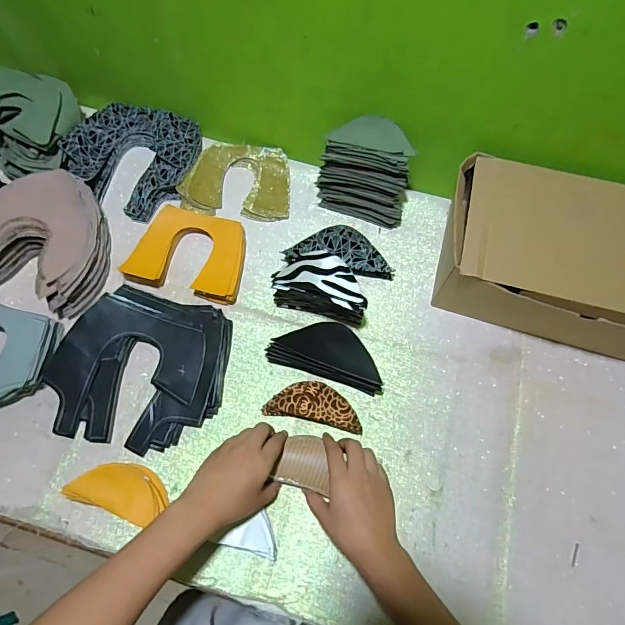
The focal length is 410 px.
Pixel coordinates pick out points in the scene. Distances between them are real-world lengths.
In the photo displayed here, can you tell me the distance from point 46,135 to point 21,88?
0.356 ft

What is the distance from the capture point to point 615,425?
0.520 meters

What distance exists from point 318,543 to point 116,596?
222 millimetres

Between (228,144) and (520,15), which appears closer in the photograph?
(520,15)

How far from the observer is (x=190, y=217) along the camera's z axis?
59.8 centimetres

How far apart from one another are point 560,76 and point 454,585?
1.896ft

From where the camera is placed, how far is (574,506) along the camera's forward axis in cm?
49.0

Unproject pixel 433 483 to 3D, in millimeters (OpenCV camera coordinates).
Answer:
(146, 205, 498)

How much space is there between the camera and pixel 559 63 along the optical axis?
0.454 m

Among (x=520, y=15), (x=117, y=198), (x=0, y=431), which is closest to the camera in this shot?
(x=520, y=15)

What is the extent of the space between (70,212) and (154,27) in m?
0.273

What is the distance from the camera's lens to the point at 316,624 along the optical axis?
435 millimetres

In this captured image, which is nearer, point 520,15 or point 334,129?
point 520,15

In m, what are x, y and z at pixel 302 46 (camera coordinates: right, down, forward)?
(-0.012, -0.328, 0.513)

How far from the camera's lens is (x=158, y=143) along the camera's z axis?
0.644 metres

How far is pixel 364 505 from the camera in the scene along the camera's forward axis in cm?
42.3

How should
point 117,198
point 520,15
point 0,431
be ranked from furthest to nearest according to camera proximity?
point 117,198, point 0,431, point 520,15

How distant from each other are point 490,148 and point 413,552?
0.520m

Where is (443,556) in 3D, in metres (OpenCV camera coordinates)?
(0.149, 0.276, 0.467)

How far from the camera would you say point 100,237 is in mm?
575

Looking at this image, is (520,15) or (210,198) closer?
(520,15)

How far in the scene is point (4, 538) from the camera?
3.480 feet

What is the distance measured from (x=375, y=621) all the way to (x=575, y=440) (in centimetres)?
32.3
